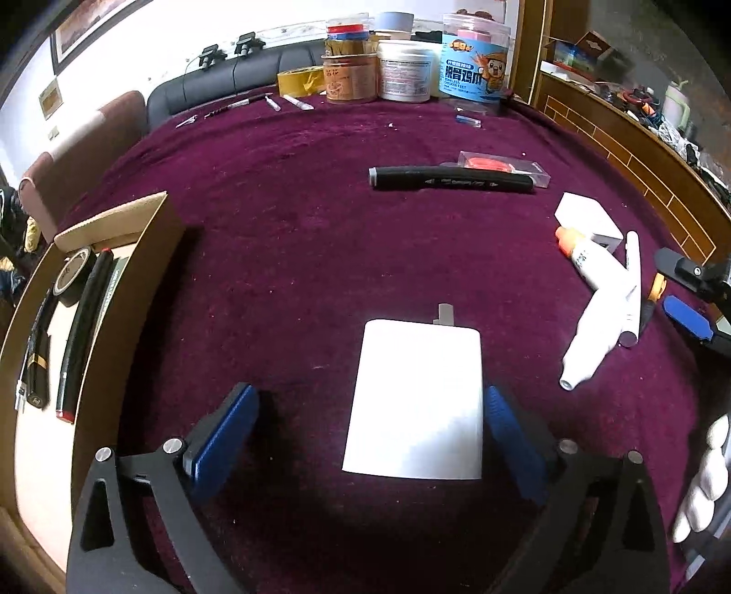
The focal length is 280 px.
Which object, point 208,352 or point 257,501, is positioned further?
point 208,352

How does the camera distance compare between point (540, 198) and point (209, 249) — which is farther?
point (540, 198)

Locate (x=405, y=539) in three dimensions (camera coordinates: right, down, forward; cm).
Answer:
(1.5, 8.8, 8.0)

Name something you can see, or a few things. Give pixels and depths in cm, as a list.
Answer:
- flat white charger [418, 398]: 9.7 cm
- cardboard box [135, 308]: 12.2 cm
- yellow tape roll [299, 81]: 36.3 cm
- black marker [452, 181]: 19.2 cm

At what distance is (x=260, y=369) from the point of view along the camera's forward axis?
0.395 feet

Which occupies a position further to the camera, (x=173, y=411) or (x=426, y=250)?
(x=426, y=250)

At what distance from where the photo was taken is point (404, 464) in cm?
8.4

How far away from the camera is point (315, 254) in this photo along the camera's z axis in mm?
159

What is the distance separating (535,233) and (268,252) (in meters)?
0.183

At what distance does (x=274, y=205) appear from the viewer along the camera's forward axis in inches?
7.42

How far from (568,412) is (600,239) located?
13.2 cm

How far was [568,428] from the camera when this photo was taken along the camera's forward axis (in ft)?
0.326

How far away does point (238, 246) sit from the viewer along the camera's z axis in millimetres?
166

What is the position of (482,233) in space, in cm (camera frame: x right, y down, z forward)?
(7.6, -5.0, 17.0)

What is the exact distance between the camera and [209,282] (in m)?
0.150

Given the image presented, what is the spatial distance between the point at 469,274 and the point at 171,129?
1.967 feet

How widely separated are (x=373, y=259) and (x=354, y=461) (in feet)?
0.349

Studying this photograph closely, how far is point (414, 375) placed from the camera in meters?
0.101
